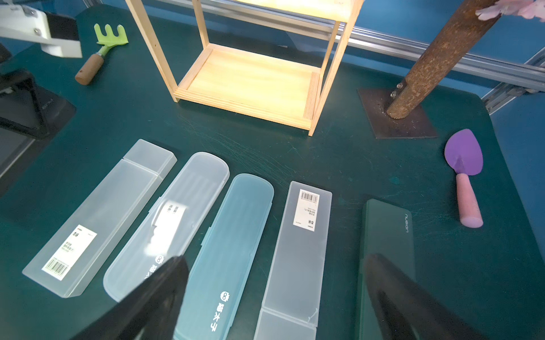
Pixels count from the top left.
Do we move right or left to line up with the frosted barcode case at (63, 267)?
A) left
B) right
A
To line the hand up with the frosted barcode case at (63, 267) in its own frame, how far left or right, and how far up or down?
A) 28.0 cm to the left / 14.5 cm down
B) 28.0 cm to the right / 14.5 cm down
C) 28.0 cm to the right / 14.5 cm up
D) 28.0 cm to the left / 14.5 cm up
A
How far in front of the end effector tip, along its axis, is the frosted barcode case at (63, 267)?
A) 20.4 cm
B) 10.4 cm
B
